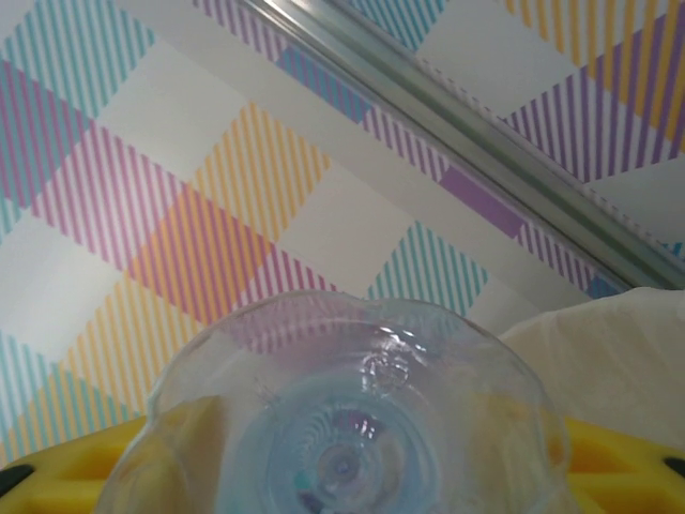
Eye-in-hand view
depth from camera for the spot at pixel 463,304 37.8 cm
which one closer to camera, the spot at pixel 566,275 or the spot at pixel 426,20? the spot at pixel 426,20
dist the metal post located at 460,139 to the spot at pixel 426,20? 9.8 cm
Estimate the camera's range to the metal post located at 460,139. 35.0 cm
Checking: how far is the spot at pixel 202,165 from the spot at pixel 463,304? 25.6 cm
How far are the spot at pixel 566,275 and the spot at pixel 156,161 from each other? 37.8 cm
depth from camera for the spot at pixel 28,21 33.0 cm
